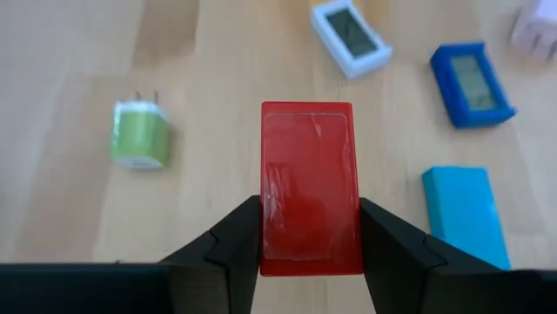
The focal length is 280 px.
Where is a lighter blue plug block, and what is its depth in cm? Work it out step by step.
Pixel: (459, 195)
Endpoints: (432, 227), (496, 211)
Size in the image = √((496 - 432)² + (227 - 211)²) = 66 px
Physical size ≈ 3.7 cm
Depth = focal length · physical size / size in the image = 280 · 3.7 / 66 = 15.7 cm
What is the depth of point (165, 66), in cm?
21.6
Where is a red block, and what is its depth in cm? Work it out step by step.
Pixel: (310, 241)
Endpoints: (311, 103), (311, 275)
Size in the image = 275 - 103 = 172 px
Physical size ≈ 5.9 cm
Depth = focal length · physical size / size in the image = 280 · 5.9 / 172 = 9.6 cm
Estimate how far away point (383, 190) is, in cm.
18.4
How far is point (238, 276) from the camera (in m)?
0.07
